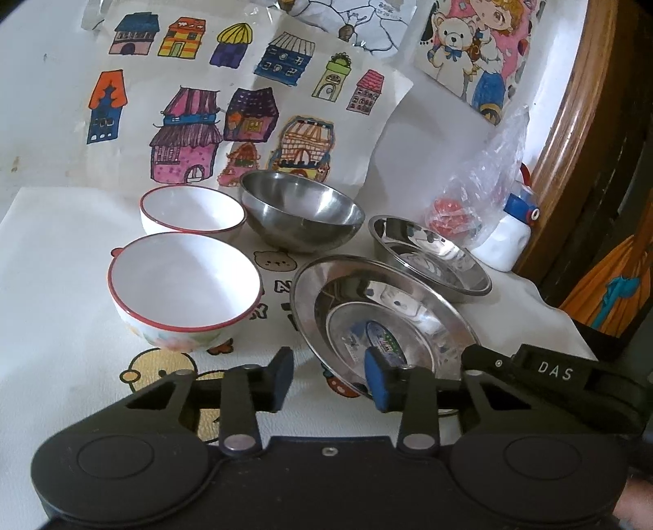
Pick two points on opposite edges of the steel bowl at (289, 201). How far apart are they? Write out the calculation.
Real size ~ 10.7 cm
Opposite edges: (240, 201), (360, 227)
Size in pixels = sqrt((360 - 240)**2 + (227 - 201)**2) = 123 px
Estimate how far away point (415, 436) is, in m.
0.060
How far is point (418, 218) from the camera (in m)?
0.517
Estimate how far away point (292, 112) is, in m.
0.318
